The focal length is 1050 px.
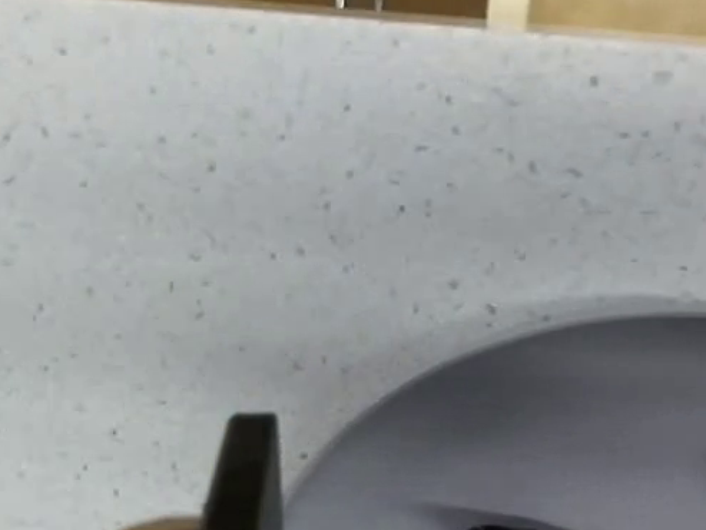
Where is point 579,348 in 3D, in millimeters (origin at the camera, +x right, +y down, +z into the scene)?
(60, 22, 276)

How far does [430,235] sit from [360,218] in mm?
20

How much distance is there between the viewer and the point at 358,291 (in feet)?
0.970

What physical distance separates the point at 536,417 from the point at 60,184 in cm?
15.2

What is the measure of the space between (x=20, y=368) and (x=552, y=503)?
16.8cm

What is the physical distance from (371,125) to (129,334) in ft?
0.324

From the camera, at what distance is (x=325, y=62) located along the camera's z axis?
0.918ft

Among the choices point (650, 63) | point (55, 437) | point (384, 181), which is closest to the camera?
point (650, 63)

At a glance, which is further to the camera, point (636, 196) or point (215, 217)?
point (215, 217)

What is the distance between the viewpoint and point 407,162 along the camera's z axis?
11.11 inches

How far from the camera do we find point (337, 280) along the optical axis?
11.65 inches

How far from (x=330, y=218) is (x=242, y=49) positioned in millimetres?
51

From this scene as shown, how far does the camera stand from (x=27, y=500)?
13.41 inches

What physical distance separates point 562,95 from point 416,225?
5.2cm

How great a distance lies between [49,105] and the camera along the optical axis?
0.300m

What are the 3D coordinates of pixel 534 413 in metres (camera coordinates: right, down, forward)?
(0.051, 0.041, 0.289)

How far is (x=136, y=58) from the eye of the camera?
29.1cm

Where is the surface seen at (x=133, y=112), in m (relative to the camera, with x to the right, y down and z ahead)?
(-0.061, -0.042, 0.296)

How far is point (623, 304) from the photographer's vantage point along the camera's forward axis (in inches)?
11.04

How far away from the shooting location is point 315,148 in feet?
0.940

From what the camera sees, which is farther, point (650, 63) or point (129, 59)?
point (129, 59)

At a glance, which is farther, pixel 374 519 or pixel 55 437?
pixel 55 437

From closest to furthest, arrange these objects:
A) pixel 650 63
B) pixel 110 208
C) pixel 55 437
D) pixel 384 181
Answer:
pixel 650 63 → pixel 384 181 → pixel 110 208 → pixel 55 437
